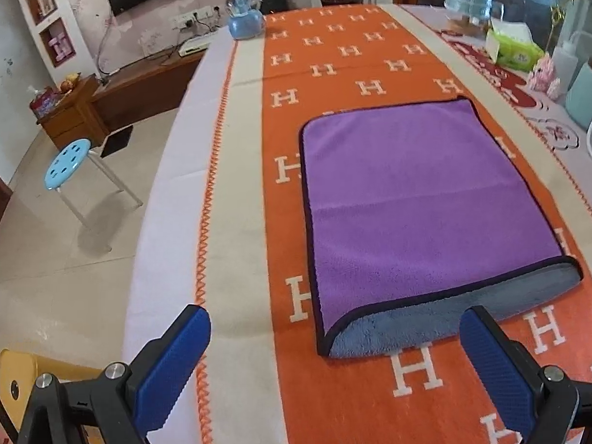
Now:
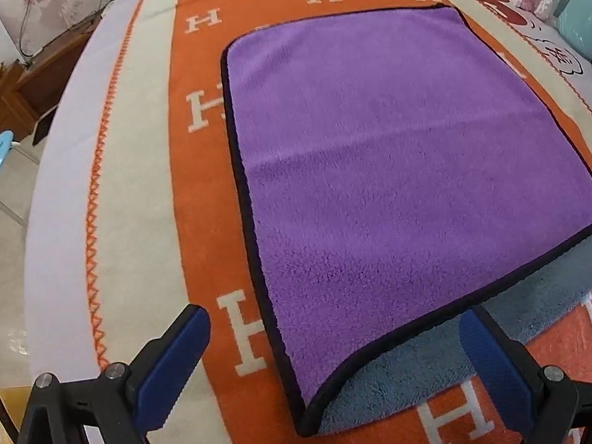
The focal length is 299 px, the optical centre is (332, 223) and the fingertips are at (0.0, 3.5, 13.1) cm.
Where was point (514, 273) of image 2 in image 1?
[463, 287]
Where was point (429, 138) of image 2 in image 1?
[425, 202]
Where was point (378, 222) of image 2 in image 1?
[383, 248]
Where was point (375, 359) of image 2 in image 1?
[368, 315]
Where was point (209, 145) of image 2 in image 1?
[289, 193]
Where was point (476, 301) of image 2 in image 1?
[434, 298]
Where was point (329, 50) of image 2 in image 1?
[372, 136]
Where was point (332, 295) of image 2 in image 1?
[351, 282]
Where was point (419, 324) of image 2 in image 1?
[396, 303]
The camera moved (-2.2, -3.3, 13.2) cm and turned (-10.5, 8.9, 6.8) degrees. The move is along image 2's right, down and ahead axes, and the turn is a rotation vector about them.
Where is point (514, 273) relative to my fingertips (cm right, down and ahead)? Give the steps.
Same point in image 1: (463, 287)
Lens distortion: too large to triangulate
Depth by eye ≈ 15.6 cm
Right of the camera ≈ 11.1 cm
Down from the camera ≈ 3.0 cm
From the fingertips = (right, down, depth) - fingertips = (11.1, 3.0, 15.6) - (0.0, 3.5, 13.1) = (11.1, -0.5, 2.5) cm
Would the fingertips close on that exact spot? no
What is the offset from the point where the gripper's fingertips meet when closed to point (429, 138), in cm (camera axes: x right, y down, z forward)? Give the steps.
Same point in image 1: (425, 202)
Lens distortion: small
Without the rotation = (425, 202) rotated by (10.5, -8.9, -6.8) degrees = (372, 139)
Shift in x = 372 - 429 = -57 px
Pixels from centre = 372 - 332 = 40 px
Depth = (focal length × move right - pixels from centre × move ahead) / shift = (299 × (-2.2) - 40 × 13.2) / (-57) = (-657.8 - 528) / (-57) = -1185.8 / (-57) = 20.8 cm
Right of the camera ≈ 7.3 cm
Down from the camera ≈ -6.4 cm
From the fingertips = (right, down, depth) - fingertips = (7.3, -6.4, 20.8) - (0.0, 3.5, 13.1) = (7.3, -9.9, 7.7) cm
Would the fingertips close on that exact spot? no
